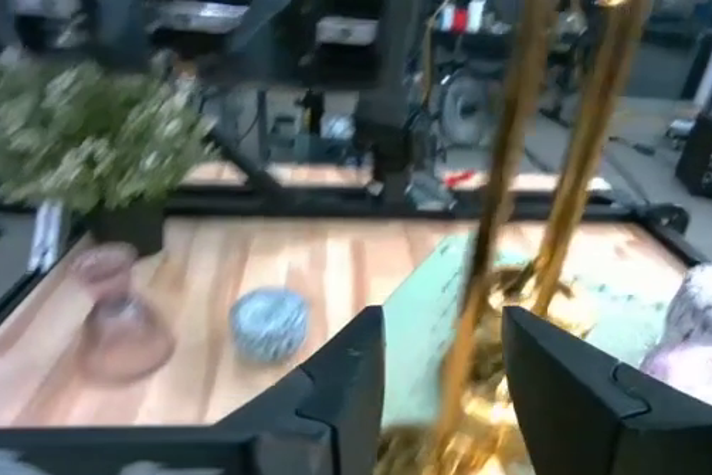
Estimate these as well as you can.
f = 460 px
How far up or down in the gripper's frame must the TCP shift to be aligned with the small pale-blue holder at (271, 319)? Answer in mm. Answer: 123 mm down.
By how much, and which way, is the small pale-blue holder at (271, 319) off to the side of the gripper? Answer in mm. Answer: 120 mm to the left.
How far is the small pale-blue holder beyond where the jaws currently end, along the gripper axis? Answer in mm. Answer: 227 mm.
